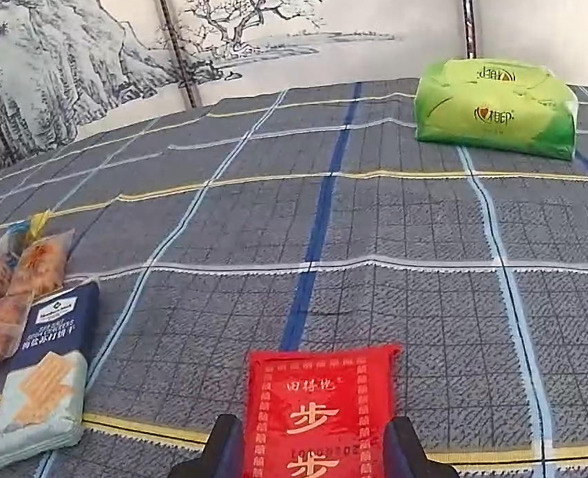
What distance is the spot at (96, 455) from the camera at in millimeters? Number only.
153
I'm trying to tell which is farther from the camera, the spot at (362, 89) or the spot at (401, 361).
spot at (362, 89)
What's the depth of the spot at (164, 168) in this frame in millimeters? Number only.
420
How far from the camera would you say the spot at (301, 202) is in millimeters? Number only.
294
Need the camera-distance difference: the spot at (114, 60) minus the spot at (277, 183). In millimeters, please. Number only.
395
